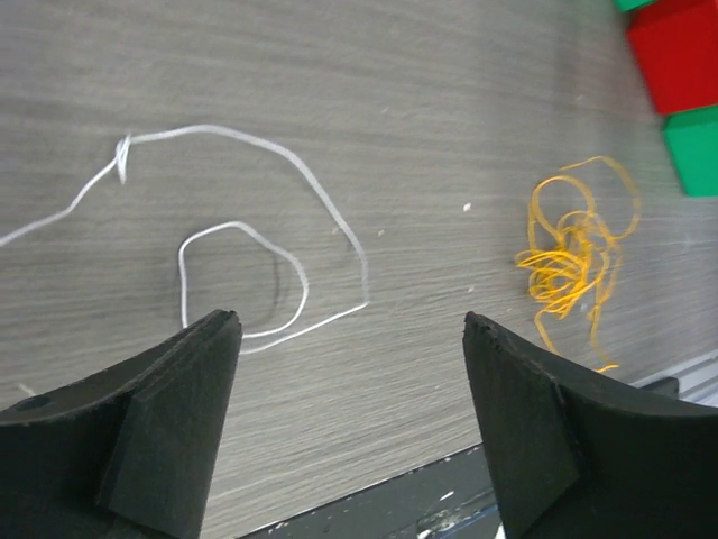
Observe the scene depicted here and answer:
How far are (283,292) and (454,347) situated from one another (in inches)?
5.78

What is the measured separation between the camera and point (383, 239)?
0.948ft

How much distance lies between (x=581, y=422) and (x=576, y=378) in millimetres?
18

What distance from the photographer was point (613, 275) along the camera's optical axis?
45.0 cm

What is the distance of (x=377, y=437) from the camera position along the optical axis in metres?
0.299

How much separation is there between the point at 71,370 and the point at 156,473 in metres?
0.145

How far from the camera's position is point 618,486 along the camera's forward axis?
6.3cm

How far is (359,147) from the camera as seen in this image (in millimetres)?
274

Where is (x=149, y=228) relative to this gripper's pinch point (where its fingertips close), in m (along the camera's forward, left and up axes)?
(0.064, 0.099, 0.039)

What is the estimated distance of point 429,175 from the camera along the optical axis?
30.6 centimetres

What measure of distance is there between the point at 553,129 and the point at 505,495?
0.348m

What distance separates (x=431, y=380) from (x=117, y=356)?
0.206 meters

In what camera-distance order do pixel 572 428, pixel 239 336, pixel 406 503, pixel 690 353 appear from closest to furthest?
pixel 572 428 → pixel 239 336 → pixel 406 503 → pixel 690 353

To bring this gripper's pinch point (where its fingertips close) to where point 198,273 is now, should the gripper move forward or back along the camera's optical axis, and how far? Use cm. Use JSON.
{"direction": "forward", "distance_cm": 7.8}

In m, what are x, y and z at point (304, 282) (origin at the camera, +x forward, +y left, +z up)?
(0.261, 0.033, -0.006)

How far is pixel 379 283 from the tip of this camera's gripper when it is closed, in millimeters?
142

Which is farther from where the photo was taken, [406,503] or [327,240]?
[406,503]

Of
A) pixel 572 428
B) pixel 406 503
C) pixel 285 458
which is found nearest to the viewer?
pixel 572 428

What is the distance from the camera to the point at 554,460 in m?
0.082

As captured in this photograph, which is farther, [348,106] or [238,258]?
[348,106]

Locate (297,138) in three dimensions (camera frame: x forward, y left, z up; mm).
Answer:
(251, 36, 76)

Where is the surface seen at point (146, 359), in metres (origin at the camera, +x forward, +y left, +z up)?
(0.099, 0.048, -0.020)

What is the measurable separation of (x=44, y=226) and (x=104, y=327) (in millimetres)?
52

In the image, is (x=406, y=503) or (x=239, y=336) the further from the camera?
(x=406, y=503)

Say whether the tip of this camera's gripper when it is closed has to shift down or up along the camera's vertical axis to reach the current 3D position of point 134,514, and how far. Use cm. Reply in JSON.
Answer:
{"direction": "down", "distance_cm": 2.6}

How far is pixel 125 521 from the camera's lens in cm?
7.7

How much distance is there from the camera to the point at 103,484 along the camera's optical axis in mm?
69
